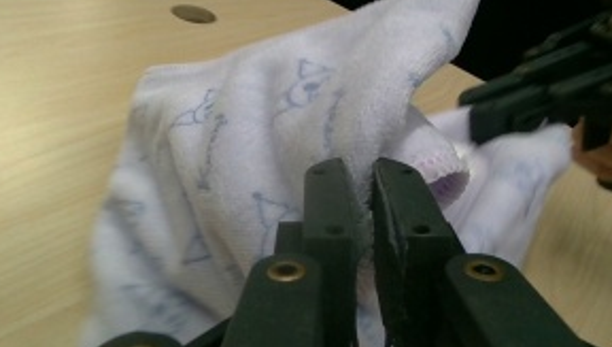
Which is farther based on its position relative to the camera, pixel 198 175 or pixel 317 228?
pixel 198 175

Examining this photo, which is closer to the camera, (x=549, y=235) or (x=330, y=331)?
(x=330, y=331)

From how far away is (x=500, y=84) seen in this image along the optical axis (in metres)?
0.26

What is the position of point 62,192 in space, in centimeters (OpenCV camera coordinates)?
(-13.9, 1.1, 26.5)

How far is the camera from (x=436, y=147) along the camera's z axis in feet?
0.45

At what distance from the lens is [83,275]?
228 millimetres

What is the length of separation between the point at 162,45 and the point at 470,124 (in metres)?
0.31

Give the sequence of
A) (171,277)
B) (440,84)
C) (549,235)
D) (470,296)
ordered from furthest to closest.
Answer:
(440,84) > (549,235) > (171,277) > (470,296)

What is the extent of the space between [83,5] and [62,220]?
29.7 cm

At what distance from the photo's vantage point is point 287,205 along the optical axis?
139mm

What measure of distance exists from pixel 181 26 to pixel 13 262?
32.2 centimetres

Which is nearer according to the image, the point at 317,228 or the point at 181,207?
the point at 317,228

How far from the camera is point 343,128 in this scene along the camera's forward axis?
122 mm

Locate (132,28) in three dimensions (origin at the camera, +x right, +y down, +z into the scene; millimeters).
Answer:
(-168, -141, 446)

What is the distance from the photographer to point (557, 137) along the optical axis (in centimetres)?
22.4

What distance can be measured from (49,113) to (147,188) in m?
0.16

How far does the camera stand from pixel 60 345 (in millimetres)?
199

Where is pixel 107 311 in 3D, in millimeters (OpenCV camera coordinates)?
(-88, 61, 205)

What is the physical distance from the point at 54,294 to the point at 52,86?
0.19 meters

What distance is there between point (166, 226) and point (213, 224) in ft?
0.14

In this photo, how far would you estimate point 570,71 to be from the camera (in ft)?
0.85

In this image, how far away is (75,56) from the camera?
38.0cm

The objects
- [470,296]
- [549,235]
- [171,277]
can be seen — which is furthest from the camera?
[549,235]
